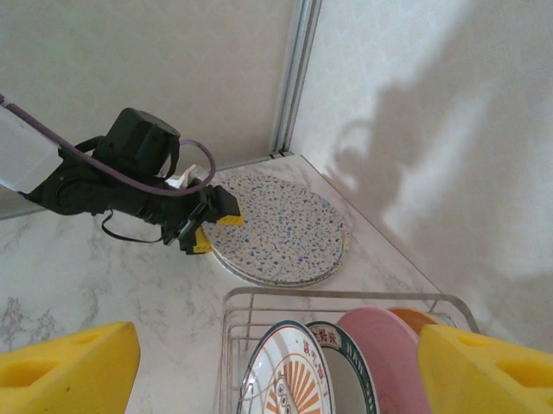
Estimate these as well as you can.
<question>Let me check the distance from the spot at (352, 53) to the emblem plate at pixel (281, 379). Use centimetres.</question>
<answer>54.0</answer>
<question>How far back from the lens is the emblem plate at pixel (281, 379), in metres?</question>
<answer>0.344</answer>
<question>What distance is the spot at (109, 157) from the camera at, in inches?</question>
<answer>14.4</answer>
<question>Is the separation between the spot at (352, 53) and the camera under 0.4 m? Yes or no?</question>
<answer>no</answer>
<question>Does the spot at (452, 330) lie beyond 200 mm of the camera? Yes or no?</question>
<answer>no</answer>
